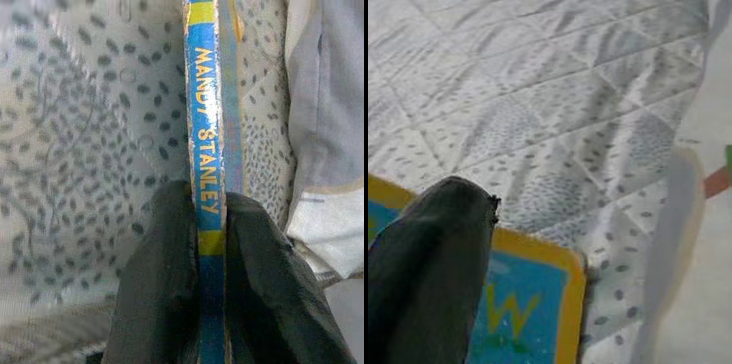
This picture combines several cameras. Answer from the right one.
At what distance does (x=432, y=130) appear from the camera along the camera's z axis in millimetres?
511

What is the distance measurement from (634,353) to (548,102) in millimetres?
345

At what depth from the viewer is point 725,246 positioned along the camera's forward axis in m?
0.185

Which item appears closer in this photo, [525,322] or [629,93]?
[525,322]

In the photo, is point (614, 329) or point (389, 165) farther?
point (389, 165)

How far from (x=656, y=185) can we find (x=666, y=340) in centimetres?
23.2

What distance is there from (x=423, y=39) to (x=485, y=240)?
0.650 m

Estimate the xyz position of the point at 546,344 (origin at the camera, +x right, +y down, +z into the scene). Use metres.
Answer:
(-0.002, 0.097, 0.300)

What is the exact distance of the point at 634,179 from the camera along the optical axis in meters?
0.414

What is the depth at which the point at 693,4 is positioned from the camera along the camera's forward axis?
68.3 cm

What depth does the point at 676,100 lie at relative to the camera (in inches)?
19.68

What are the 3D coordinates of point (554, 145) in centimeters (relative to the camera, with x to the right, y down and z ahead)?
(0.5, -3.3, 46.5)

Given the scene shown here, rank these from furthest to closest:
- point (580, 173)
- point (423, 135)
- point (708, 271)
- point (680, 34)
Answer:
point (680, 34), point (423, 135), point (580, 173), point (708, 271)

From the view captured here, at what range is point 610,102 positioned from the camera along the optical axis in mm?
512

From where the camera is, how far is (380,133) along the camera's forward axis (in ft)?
1.707

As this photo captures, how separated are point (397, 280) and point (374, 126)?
49.8 centimetres

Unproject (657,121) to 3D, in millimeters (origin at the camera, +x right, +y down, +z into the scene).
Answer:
(104, -59, 475)

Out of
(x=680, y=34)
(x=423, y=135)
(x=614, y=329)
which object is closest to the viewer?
(x=614, y=329)

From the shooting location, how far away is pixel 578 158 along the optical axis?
0.445 meters

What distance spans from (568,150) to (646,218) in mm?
112

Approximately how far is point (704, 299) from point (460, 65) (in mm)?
506

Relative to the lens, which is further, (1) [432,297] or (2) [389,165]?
(2) [389,165]

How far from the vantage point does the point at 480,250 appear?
9.7cm
